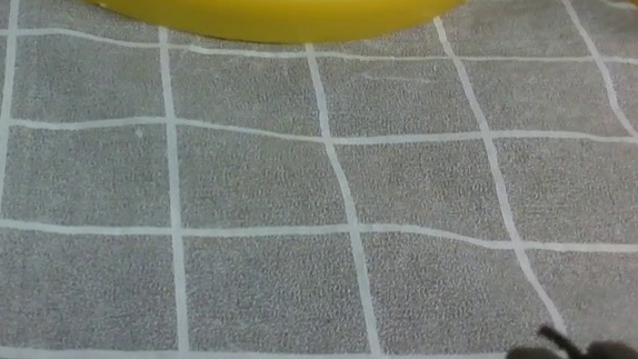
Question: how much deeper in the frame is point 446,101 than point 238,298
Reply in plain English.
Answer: Compared with point 238,298, point 446,101 is farther from the lens by 70 mm.

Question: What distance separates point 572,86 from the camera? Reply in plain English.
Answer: Point 572,86 appears at a camera distance of 337 mm.

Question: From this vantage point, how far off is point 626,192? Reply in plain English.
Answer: Judging by eye, point 626,192 is 306 mm from the camera.

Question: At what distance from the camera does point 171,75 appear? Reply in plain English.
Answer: The camera depth at point 171,75 is 300 mm.

